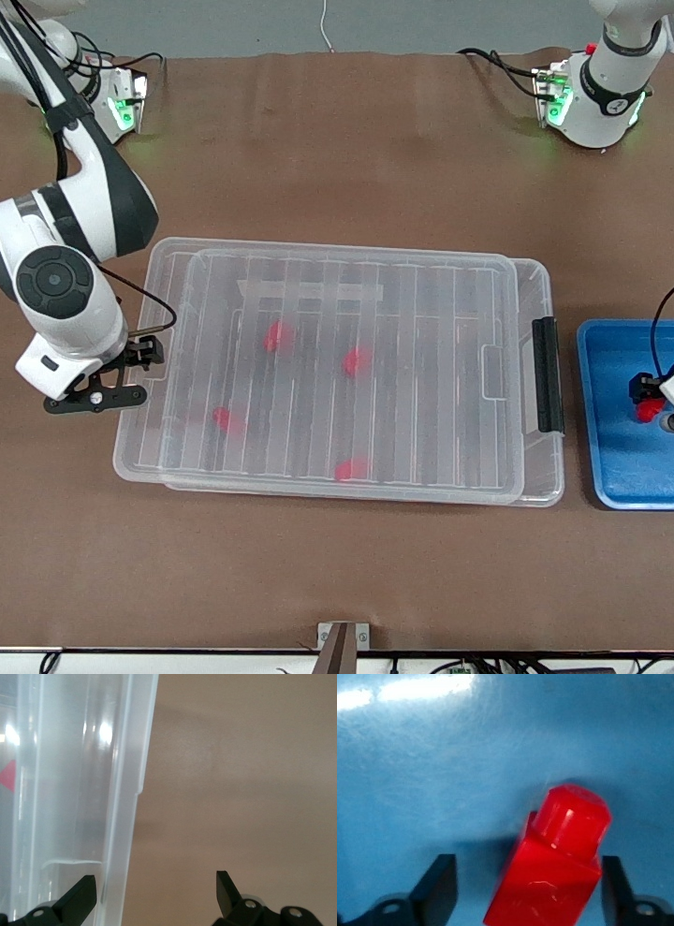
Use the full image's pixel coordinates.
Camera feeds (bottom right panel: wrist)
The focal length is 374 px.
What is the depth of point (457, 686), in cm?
15.2
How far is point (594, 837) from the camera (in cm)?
13.6
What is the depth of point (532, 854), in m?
0.134
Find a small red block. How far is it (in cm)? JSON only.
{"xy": [548, 877], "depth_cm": 13.4}
